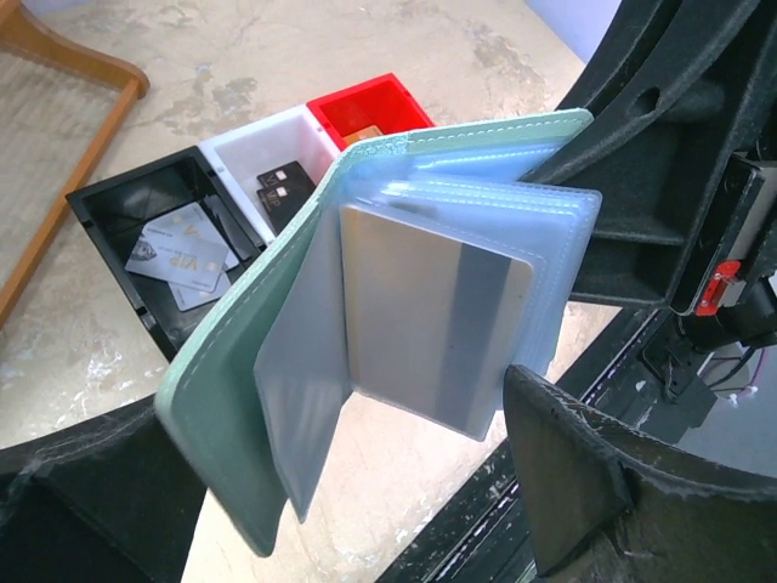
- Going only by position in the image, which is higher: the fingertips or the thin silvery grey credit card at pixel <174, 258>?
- the thin silvery grey credit card at pixel <174, 258>
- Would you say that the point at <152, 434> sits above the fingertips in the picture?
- no
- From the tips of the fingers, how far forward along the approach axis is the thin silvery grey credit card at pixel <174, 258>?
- 0.267 meters
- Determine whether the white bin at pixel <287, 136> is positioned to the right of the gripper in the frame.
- no
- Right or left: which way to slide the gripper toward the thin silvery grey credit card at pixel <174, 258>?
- left
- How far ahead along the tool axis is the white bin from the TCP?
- 0.390 meters
